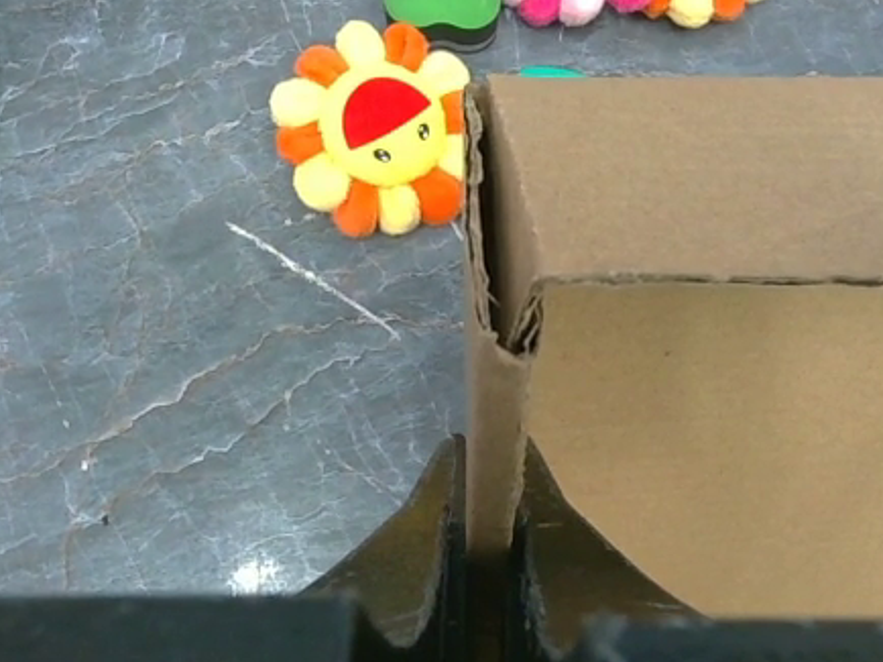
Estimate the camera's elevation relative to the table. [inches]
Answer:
It's 9.9 inches up.
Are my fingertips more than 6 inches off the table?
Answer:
No.
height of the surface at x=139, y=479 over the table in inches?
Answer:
Its height is 0.0 inches.
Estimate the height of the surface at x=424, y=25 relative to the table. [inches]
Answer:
It's 0.6 inches up.
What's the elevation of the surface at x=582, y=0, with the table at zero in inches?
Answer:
It's 0.7 inches up.
